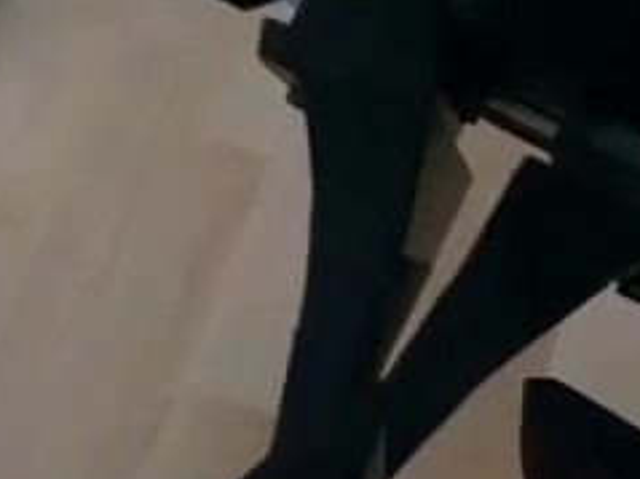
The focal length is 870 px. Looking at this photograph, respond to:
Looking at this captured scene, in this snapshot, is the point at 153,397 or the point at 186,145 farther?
the point at 186,145

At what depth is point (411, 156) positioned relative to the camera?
128 millimetres

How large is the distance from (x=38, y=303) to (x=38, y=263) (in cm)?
1.7

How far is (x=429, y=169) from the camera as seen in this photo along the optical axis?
0.427 ft

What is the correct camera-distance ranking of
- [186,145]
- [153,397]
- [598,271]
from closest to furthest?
[598,271] → [153,397] → [186,145]

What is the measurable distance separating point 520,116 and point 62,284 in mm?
262

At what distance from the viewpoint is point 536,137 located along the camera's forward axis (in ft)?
0.441

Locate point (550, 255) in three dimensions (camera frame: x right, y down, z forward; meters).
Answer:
(0.034, 0.002, 0.125)

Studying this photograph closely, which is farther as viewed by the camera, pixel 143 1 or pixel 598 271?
pixel 143 1

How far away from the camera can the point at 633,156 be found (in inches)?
4.86

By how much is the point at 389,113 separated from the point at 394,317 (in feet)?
0.102

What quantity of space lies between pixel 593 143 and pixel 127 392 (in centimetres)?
24.9

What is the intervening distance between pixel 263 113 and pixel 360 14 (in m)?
0.246

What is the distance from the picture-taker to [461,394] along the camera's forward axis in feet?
0.430

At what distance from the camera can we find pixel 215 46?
0.391 meters

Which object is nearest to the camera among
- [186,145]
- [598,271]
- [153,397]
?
[598,271]

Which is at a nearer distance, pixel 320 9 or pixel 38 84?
pixel 320 9

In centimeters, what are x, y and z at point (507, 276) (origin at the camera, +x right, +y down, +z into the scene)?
(2.8, 0.6, 12.7)

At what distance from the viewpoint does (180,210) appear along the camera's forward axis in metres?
0.362

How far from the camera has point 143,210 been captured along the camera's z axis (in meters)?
0.364

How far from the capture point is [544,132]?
0.133 metres

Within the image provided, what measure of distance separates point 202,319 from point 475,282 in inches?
8.86

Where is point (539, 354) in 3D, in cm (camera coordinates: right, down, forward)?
(8.3, 4.4, 32.1)
